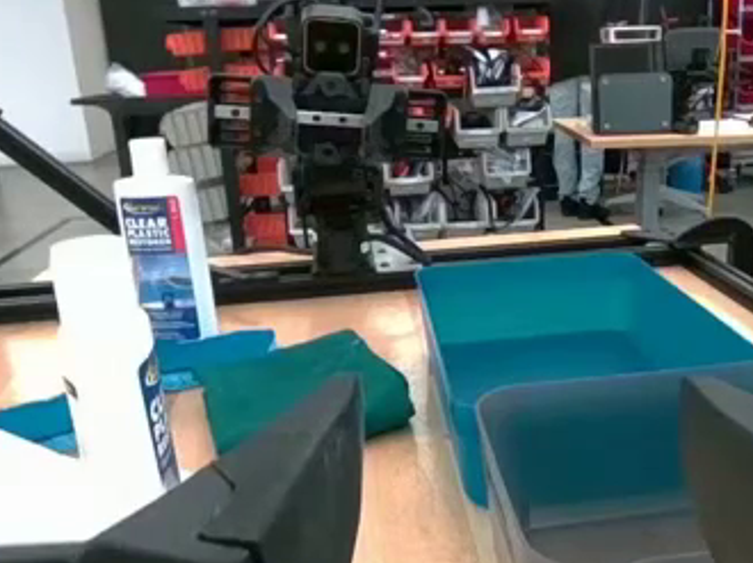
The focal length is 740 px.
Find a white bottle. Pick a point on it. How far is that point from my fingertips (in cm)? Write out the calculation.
Where the fingertips would meet: at (533, 405), depth ≈ 10.9 cm
White bottle: at (156, 204), depth ≈ 55.0 cm
Forward = object depth - fingertip depth = 55.0 - 10.9 = 44.1 cm
Right of the fingertips ≈ -23.9 cm
Down from the fingertips ≈ -7.5 cm
Distance = √(forward² + right² + down²) = √(44.1² + (-23.9)² + (-7.5)²) = 50.7 cm
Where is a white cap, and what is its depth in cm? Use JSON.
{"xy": [151, 151], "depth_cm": 57.5}
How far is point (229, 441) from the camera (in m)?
0.45
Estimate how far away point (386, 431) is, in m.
0.49
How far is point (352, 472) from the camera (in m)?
0.09
